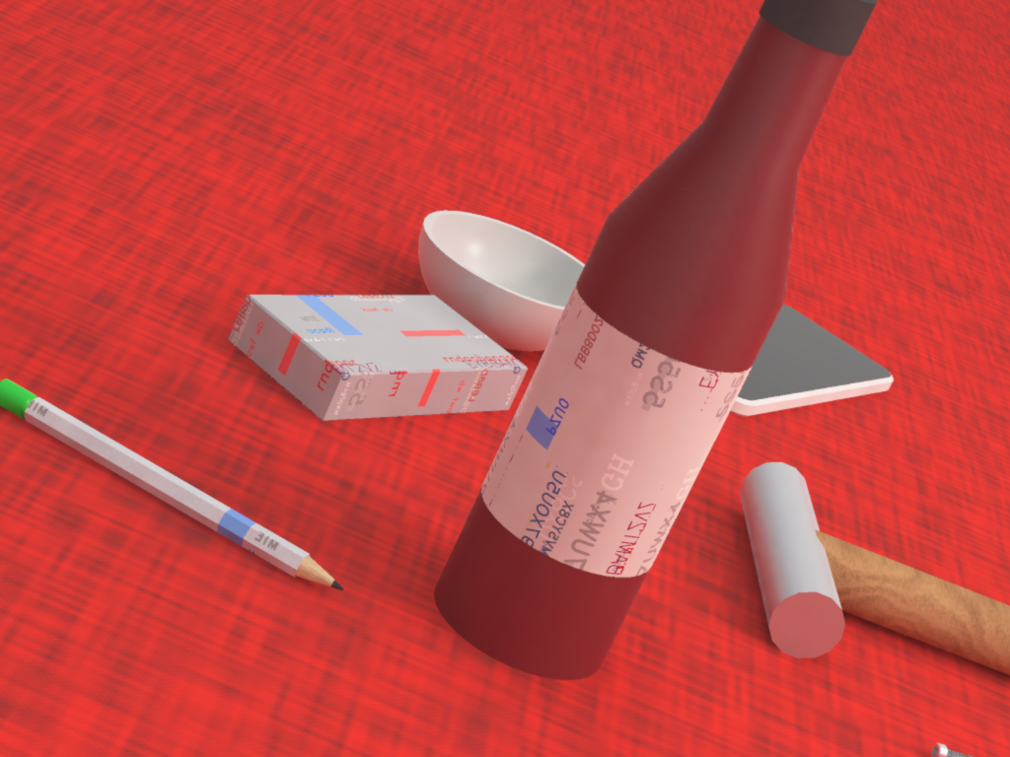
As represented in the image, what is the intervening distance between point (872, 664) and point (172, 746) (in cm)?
32.0

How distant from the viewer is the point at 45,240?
87.5 centimetres

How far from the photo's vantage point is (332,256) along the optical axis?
0.987 metres

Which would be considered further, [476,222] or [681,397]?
[476,222]

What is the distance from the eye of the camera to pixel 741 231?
676mm

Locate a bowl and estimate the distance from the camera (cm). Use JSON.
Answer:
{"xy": [502, 265], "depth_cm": 101.5}

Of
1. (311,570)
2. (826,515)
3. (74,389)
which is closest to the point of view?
(311,570)

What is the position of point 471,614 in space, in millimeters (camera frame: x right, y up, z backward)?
(-10, -74, -725)

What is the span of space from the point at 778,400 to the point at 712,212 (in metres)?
0.371

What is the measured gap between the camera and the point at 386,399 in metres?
0.850

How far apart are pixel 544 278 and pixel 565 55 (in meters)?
0.513

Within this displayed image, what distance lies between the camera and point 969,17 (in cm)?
240.3

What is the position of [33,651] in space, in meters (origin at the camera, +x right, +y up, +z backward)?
(-0.127, -0.074, -0.621)

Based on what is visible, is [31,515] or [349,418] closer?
[31,515]

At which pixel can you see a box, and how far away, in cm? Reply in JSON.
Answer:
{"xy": [376, 355], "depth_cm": 85.1}

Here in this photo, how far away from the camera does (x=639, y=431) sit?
0.693 metres

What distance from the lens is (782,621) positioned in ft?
2.662

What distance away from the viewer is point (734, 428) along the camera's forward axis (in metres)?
1.002

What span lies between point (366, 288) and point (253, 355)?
0.127 meters
